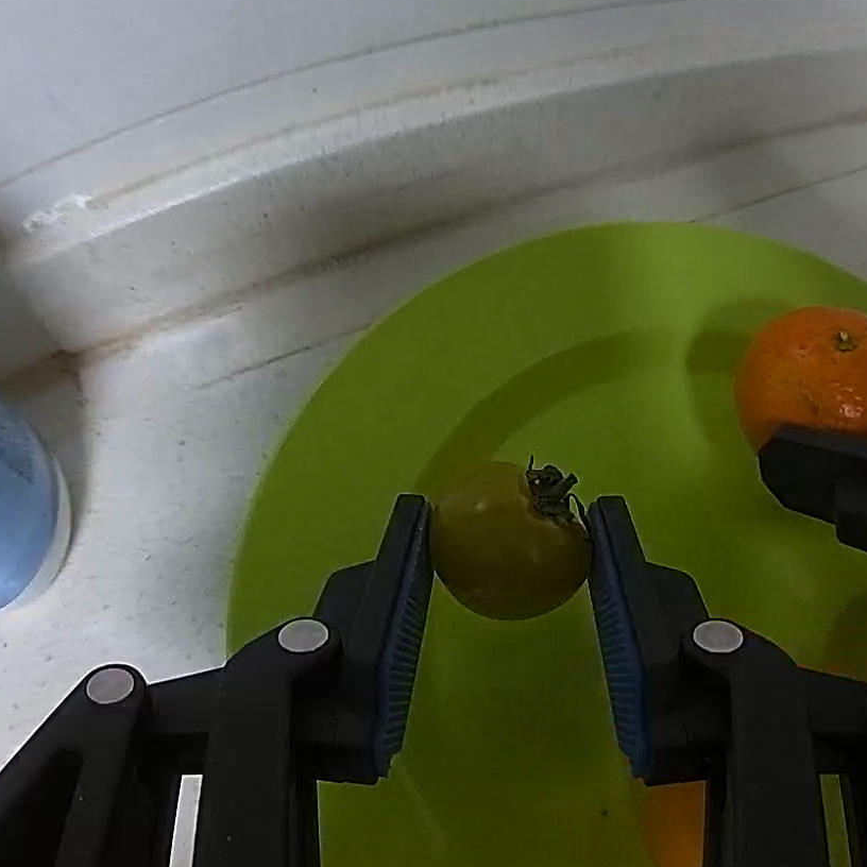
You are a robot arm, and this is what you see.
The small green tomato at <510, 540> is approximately three centimetres in width.
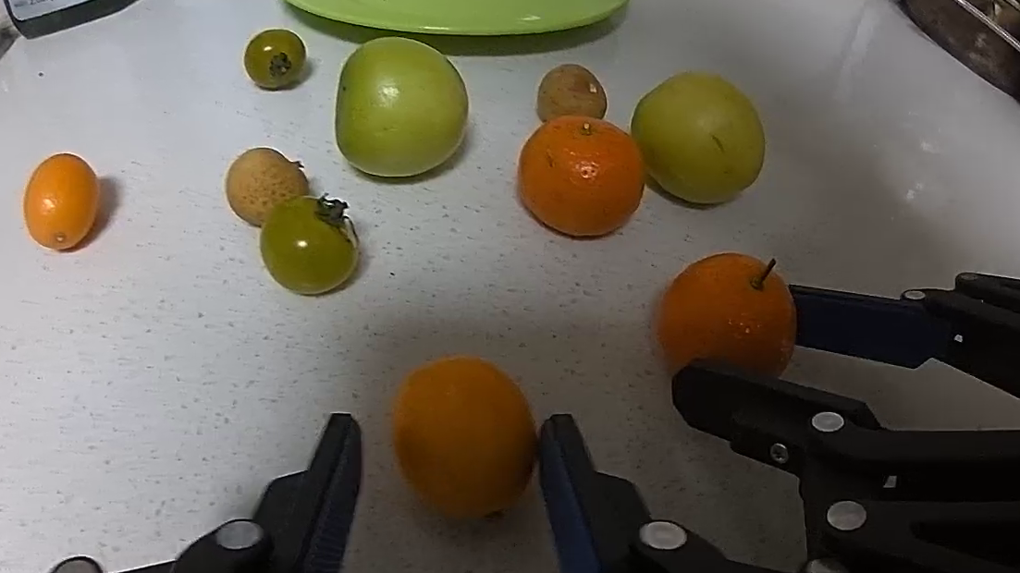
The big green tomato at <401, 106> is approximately four centimetres in width.
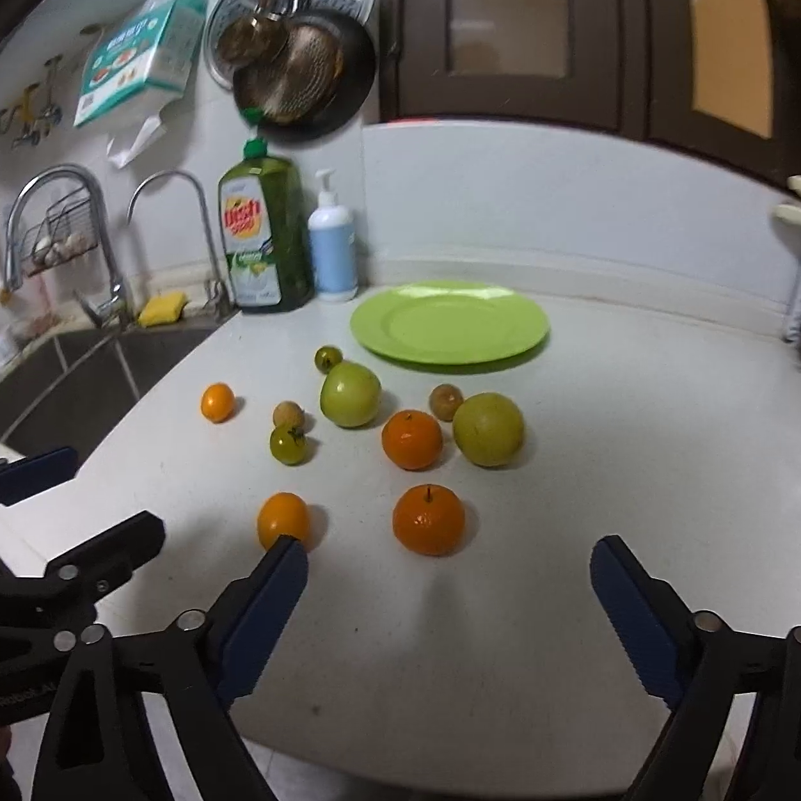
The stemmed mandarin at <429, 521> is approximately four centimetres in width.
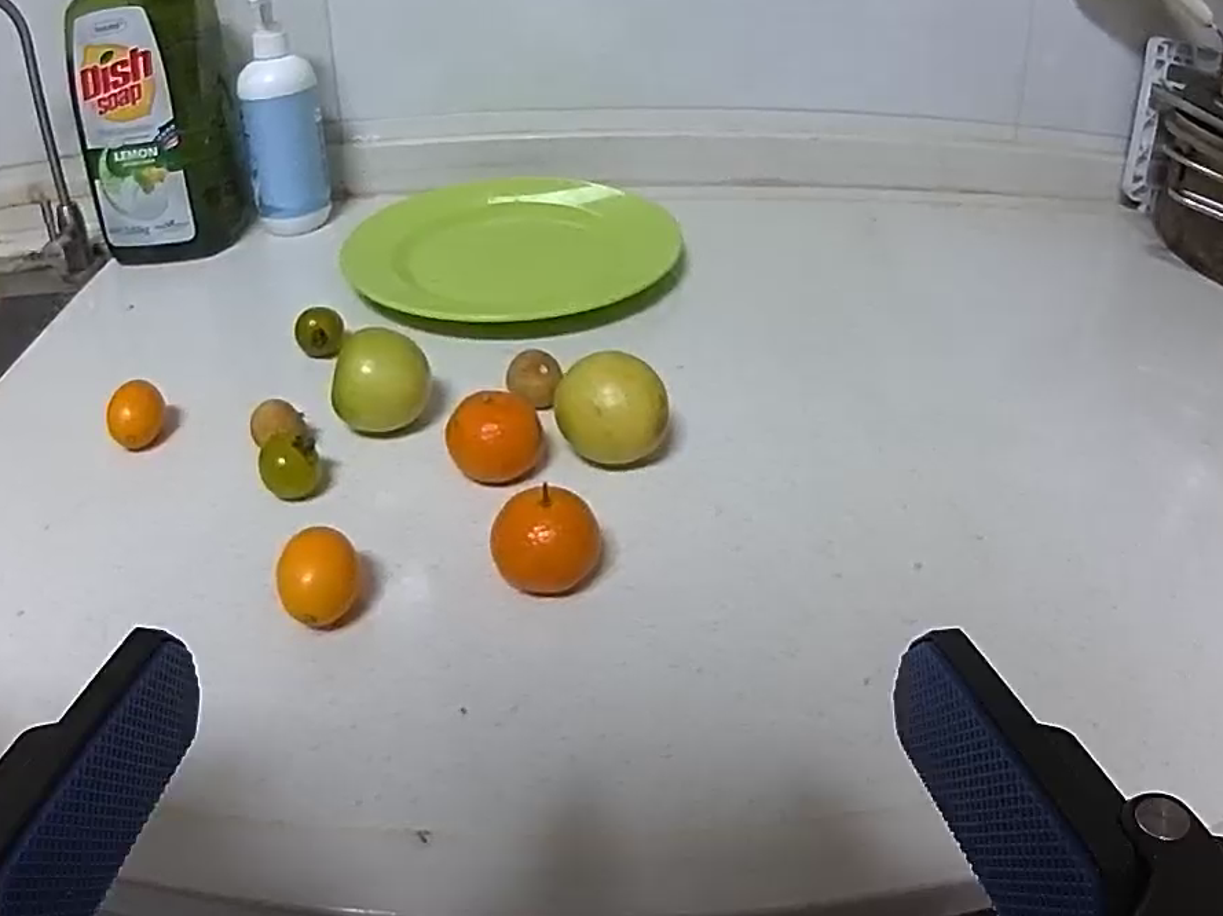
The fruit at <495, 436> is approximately four centimetres in width.
